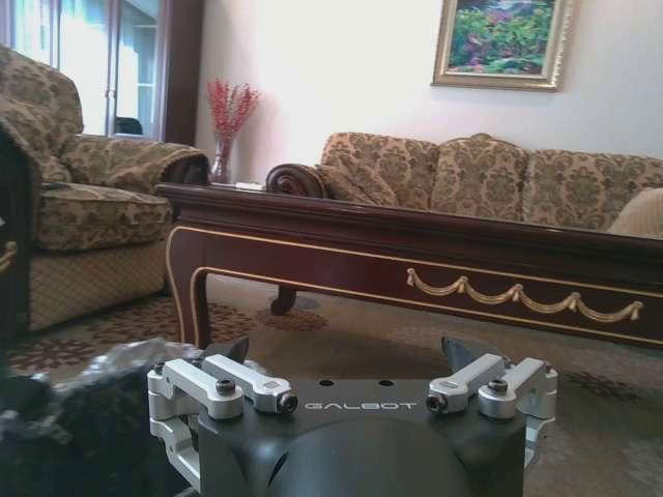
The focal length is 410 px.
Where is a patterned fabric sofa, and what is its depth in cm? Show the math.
Location: (487, 181)
Edge pixels: (322, 157), (637, 193)
Size in pixels = sqrt((637 - 322)^2 + (193 - 157)^2) = 317 px
Actual size: about 183.9 cm
Depth = focal length * actual size / size in pixels = 410 * 183.9 / 317 = 237.9 cm
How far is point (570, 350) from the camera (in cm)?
164.8
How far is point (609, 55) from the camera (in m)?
2.50
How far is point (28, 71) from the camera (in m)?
1.65
